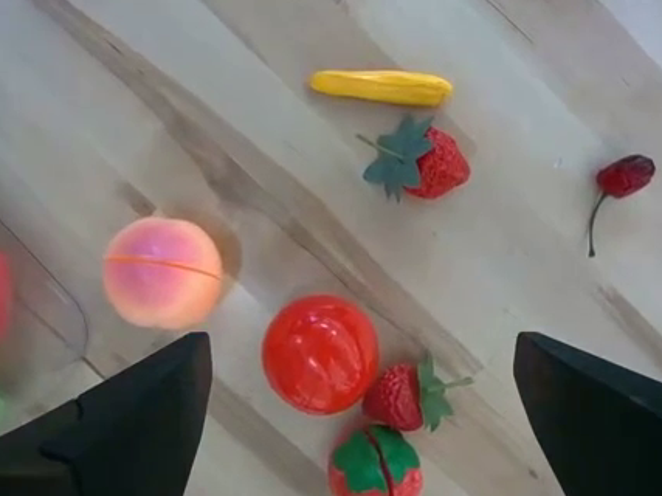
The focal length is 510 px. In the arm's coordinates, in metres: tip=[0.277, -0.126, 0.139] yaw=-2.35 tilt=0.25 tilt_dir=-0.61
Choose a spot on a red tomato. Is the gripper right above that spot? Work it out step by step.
Red tomato: pixel (318, 352)
Going straight down, the gripper lands at: (362, 271)
Gap right in the picture ≈ -0.020 m
Gap up in the picture ≈ -0.031 m
Picture right, in the arm's axes = (cos(yaw), sin(yaw)) = (cos(-2.35), sin(-2.35)) = (-0.703, -0.711)
Picture up, in the arm's axes = (-sin(yaw), cos(yaw)) = (0.711, -0.703)
Move = gap right · picture right + gap up · picture up = -0.020 · (-0.703, -0.711) + (-0.031) · (0.711, -0.703) = (-0.008, 0.036) m
Target = tip + move = (0.277, -0.126) + (-0.008, 0.036) = (0.269, -0.090) m
Length of the move = √((-0.008)² + 0.036²) = 0.037 m
Lined up (within 0.02 m)? 0.037 ≥ 0.02, so no
